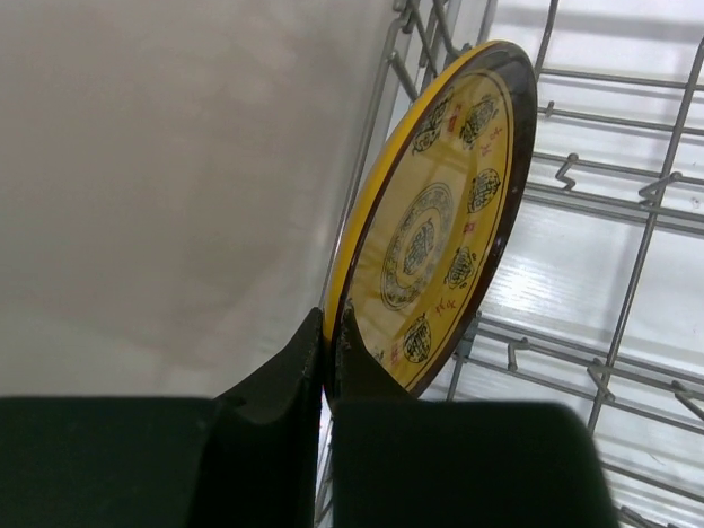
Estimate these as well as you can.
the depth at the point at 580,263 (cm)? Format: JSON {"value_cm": 29.8}
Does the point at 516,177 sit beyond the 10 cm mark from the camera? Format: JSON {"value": true}
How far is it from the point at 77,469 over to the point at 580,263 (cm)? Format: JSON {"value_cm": 31.9}
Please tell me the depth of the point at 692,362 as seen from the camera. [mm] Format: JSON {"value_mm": 282}
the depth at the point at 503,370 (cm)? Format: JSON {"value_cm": 30.5}
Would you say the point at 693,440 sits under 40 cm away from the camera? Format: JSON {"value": true}
